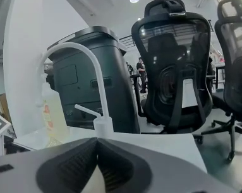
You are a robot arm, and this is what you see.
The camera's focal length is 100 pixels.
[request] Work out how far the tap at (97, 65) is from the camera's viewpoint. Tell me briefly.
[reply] The camera is 23.7 centimetres from the tap at (97, 65).
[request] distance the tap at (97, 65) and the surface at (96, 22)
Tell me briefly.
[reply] It comes to 579.5 centimetres.
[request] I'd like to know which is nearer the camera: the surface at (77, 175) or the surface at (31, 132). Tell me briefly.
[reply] Should be the surface at (77, 175).
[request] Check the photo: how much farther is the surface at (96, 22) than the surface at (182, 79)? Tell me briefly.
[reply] It's 376.5 centimetres deeper.
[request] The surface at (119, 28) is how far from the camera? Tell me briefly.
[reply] I'd estimate 455.3 centimetres.
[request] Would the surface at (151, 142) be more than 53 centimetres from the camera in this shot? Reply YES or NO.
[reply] NO
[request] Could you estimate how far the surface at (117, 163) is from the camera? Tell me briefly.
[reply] Approximately 7.5 centimetres.
